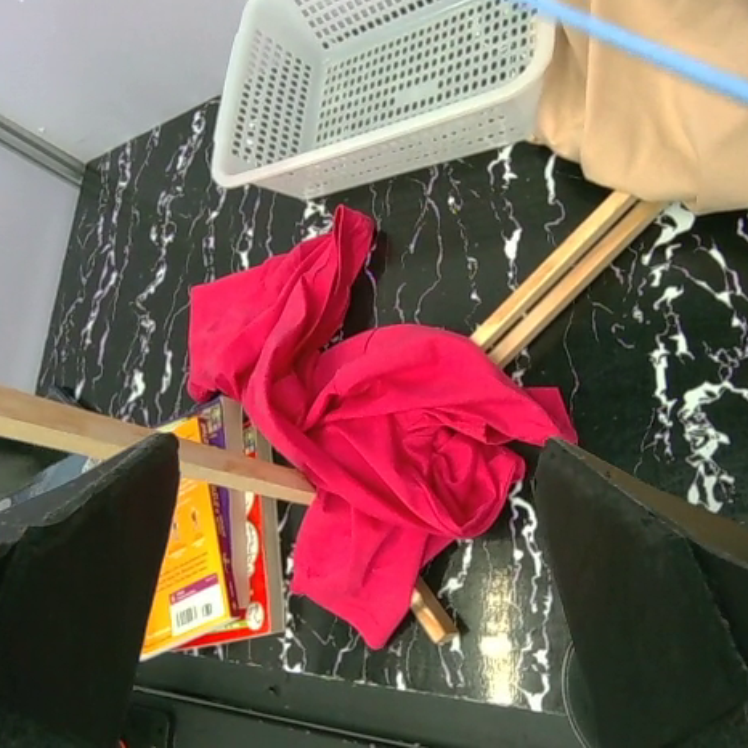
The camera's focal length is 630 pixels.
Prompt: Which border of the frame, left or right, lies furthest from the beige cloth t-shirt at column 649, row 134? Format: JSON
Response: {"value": "left"}

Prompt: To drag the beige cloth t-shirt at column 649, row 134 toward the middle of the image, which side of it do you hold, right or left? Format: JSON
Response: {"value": "left"}

